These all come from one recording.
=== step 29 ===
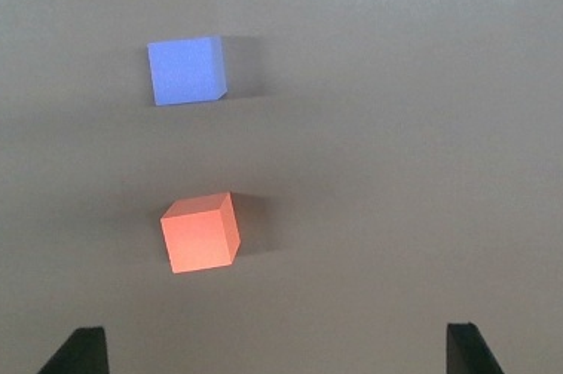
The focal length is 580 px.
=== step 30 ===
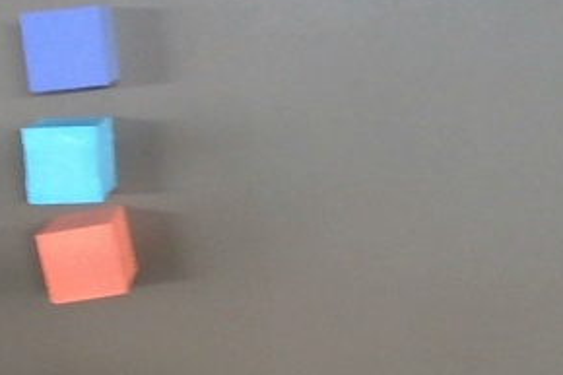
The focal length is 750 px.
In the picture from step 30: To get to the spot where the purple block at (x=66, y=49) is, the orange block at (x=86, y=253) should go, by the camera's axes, 7 millimeters to the left, 157 millimeters up and 41 millimeters back.
